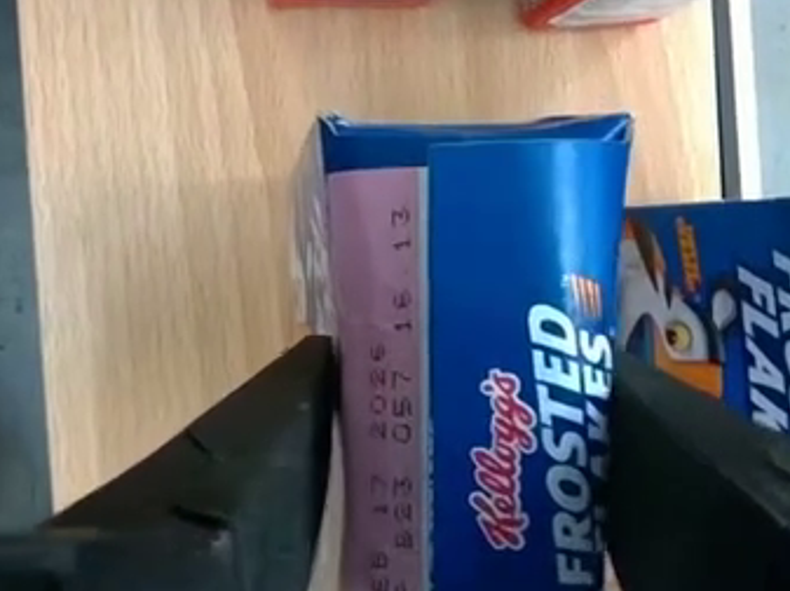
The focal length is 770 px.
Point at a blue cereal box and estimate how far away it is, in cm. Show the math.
Position in the image: (460, 216)
Endpoints: (343, 394), (608, 394)
Size in the image = 608 - 343 = 265 px
Actual size ~ 3.1 cm
Distance = focal length * actual size / size in the image = 770 * 3.1 / 265 = 9.0 cm
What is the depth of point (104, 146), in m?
0.20
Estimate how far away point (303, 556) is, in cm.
8.5
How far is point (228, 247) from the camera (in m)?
0.20
